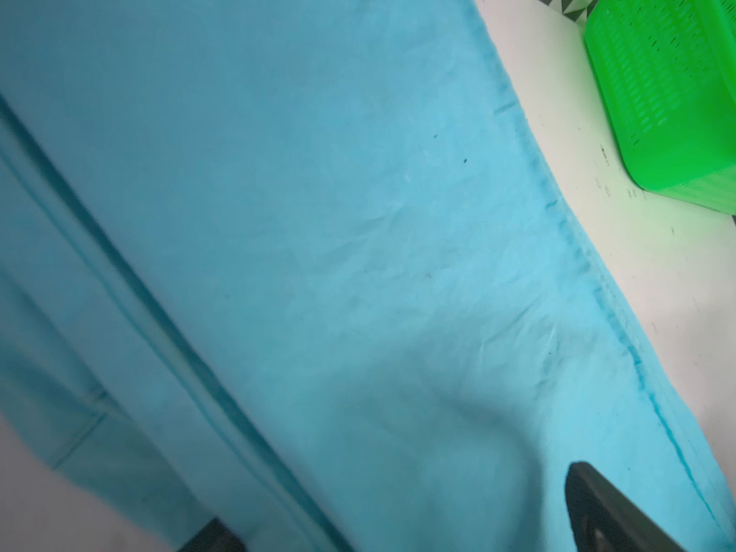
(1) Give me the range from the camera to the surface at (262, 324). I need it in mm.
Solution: 91
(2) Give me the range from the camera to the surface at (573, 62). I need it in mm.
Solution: 314
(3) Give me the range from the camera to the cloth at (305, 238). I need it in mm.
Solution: 99
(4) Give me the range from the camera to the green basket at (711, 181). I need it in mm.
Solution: 244
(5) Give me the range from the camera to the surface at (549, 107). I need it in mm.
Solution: 269
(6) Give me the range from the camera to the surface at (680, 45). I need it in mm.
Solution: 232
